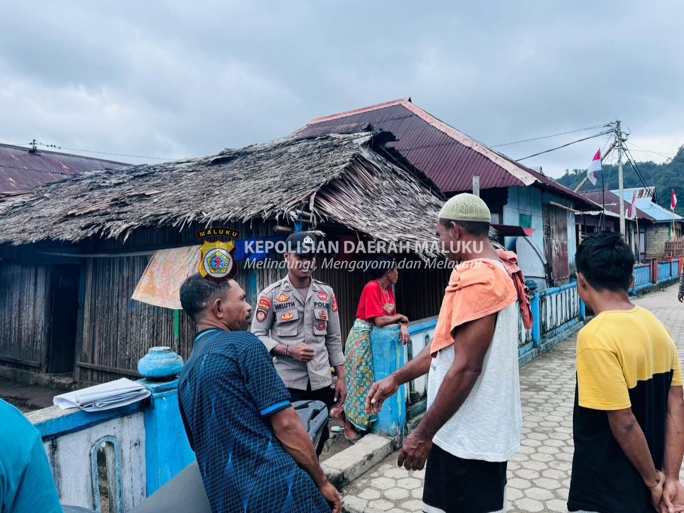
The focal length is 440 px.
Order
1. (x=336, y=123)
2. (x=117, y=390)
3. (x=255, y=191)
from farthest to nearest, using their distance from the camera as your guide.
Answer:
1. (x=336, y=123)
2. (x=255, y=191)
3. (x=117, y=390)

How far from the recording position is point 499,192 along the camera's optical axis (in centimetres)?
1000

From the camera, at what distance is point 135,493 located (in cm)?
258

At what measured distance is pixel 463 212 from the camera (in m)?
2.07

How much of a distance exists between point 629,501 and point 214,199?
5.75 metres

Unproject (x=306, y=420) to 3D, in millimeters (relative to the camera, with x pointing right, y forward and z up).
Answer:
(-175, 2188, -806)

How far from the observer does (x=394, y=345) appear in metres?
4.37

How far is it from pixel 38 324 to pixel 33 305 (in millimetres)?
442

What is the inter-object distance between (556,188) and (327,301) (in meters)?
9.33

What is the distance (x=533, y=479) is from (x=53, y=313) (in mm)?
8859

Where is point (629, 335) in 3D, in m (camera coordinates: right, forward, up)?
(1.07, 1.66, -0.29)

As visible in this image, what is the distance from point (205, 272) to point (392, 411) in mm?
2247

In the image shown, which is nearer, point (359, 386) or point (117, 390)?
point (117, 390)

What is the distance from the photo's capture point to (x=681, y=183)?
145 ft

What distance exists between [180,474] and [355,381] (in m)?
2.68

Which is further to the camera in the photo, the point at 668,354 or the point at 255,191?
the point at 255,191

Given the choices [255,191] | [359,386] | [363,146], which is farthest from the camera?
[363,146]

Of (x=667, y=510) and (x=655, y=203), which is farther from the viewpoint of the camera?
(x=655, y=203)

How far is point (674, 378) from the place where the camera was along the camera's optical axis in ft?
6.01

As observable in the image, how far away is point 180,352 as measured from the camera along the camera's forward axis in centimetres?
671

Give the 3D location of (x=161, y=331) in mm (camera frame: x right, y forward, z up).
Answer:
(-2815, 6901, -1169)

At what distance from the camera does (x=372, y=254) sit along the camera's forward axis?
6.03 meters

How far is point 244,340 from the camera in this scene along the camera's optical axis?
178 centimetres
